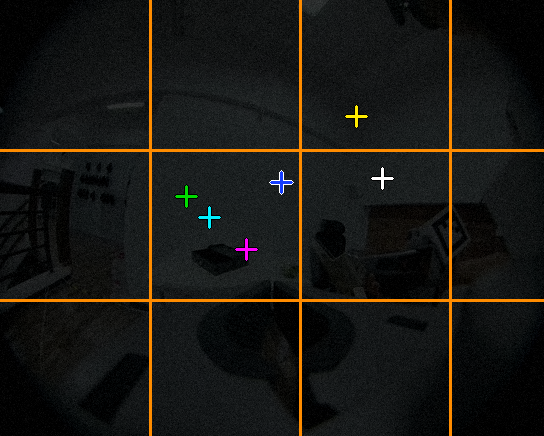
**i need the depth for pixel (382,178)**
Around 122.5 centimeters.

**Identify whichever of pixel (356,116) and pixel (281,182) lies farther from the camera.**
Pixel (356,116).

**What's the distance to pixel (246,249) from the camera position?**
Around 113.3 centimeters.

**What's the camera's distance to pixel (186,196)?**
Around 93.6 centimeters.

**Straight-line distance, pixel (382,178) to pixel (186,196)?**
Around 207.6 centimeters.

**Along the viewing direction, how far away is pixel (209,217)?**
Around 101.1 centimeters.

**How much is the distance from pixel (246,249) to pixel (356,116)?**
Around 255.2 centimeters.

